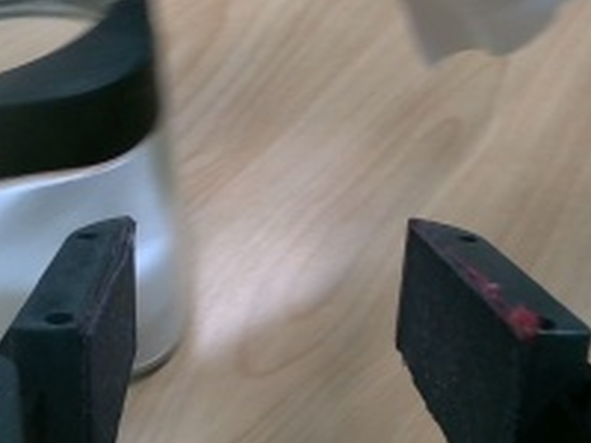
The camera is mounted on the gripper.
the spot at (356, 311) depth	17 centimetres
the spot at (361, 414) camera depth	15 centimetres
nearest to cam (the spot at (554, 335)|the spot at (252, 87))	The spot at (554, 335)
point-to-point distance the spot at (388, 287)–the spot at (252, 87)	11 centimetres
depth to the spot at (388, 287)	18 centimetres
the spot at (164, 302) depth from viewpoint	14 centimetres
